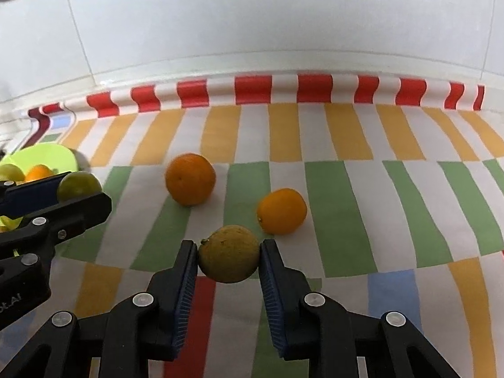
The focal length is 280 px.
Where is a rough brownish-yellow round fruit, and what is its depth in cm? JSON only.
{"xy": [229, 254], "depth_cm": 10.8}
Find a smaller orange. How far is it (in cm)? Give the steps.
Location: (281, 212)
Opposite edges: (258, 222), (305, 202)
Span in the image = √((305 - 258)² + (222 - 202)²) = 51 px
True span ≈ 3.5 cm
Depth = focal length · true span / span in the image = 280 · 3.5 / 51 = 19.2 cm
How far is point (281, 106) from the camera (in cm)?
32.6
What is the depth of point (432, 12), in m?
0.231
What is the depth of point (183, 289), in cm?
8.4
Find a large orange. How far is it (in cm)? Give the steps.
Location: (190, 177)
Opposite edges: (171, 161), (208, 197)
Span in the image = √((208 - 171)² + (197 - 161)²) = 52 px
True span ≈ 4.1 cm
Depth = focal length · true span / span in the image = 280 · 4.1 / 52 = 22.1 cm
